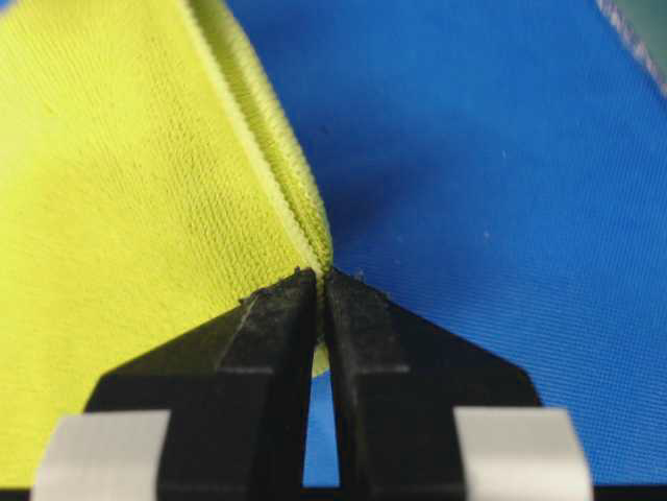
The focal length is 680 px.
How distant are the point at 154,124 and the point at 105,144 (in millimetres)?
18

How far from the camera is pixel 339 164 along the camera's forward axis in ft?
0.712

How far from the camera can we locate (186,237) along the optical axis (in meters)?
0.186

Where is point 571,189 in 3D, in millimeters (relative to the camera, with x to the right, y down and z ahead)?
(78, -23, 219)

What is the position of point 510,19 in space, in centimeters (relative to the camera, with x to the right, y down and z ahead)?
(6.0, -8.0, 22.5)

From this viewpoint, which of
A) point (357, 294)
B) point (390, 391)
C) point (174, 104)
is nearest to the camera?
point (390, 391)

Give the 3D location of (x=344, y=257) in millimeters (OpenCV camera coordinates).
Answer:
(5, -1, 213)

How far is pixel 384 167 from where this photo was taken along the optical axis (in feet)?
0.713

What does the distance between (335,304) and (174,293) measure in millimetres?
79

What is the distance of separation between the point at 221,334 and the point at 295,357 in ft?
0.049

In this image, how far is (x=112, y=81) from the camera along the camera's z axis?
0.197m

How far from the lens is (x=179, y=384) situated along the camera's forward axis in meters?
0.084

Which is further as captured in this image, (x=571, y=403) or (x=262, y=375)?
(x=571, y=403)

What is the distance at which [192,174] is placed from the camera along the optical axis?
7.31 inches

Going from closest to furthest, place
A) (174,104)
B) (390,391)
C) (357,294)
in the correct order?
1. (390,391)
2. (357,294)
3. (174,104)

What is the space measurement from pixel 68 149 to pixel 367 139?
0.092 metres

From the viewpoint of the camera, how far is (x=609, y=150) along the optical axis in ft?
0.725

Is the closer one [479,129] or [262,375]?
[262,375]

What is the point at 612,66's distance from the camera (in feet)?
0.736

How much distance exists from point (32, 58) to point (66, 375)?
3.75 inches

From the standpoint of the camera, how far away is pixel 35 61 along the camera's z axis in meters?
0.203

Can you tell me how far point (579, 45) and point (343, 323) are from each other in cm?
16.1

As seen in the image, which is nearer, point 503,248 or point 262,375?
point 262,375
